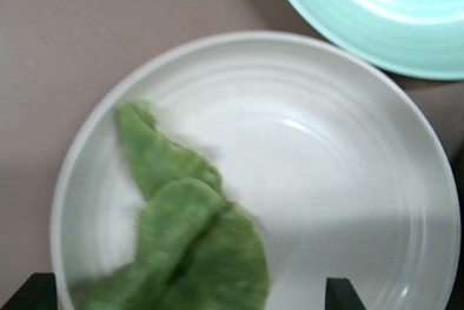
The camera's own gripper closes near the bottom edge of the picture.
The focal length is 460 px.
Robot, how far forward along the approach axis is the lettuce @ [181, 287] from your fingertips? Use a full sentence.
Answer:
The remaining forward travel before the fingers are even with the lettuce @ [181, 287] is 2.7 inches.
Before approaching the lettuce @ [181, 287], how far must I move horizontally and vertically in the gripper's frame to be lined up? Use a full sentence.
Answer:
To center the lettuce @ [181, 287] on the tool axis, the gripper moves 0.4 inches to the left and 1.0 inches down.
